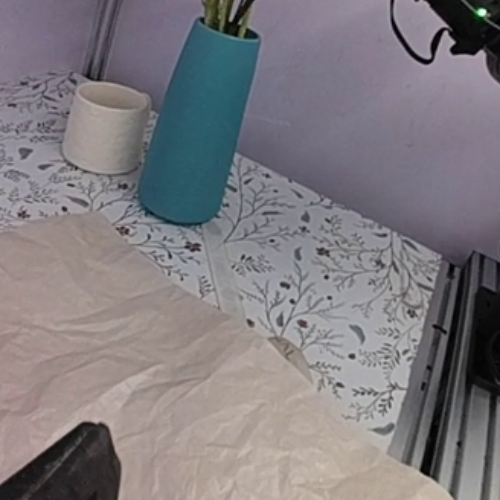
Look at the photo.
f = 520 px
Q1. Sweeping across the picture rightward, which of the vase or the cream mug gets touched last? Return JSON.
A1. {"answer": "the vase"}

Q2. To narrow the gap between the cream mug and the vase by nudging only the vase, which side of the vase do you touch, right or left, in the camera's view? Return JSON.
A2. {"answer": "right"}

